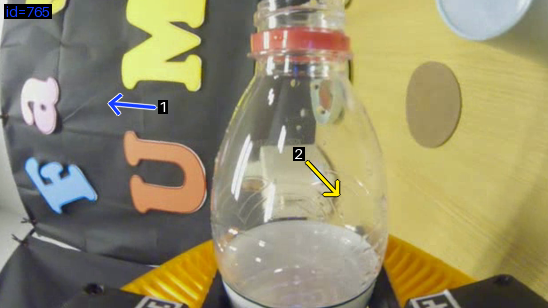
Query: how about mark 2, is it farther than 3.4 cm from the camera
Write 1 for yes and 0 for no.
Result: 1
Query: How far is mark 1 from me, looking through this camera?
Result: 84.9 cm or so.
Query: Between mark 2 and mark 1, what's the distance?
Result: ~97.4 cm
